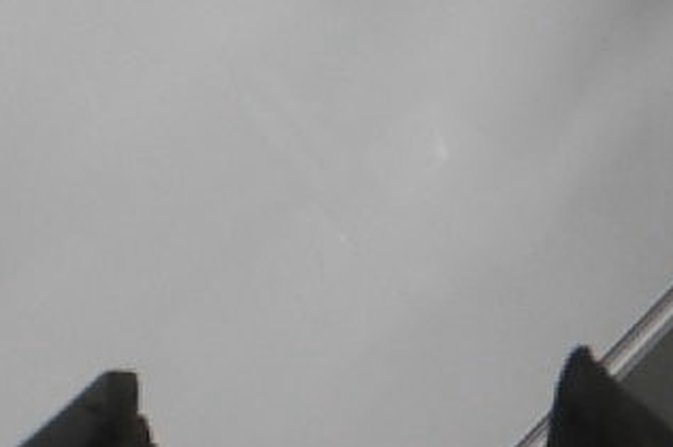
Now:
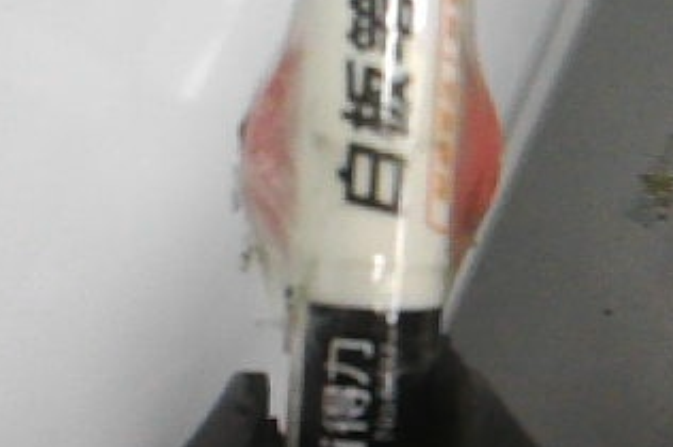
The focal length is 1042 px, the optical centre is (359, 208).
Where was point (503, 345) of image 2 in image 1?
out of view
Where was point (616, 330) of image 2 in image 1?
out of view
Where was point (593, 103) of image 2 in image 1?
out of view
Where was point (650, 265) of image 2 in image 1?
out of view
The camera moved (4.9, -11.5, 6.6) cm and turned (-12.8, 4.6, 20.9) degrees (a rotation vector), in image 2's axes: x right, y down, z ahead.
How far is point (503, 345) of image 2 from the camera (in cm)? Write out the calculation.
Same point in image 1: out of view, so can't triangulate
Depth ≈ 106.6 cm
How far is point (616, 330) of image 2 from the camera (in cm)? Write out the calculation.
Same point in image 1: out of view, so can't triangulate
Depth ≈ 105.0 cm
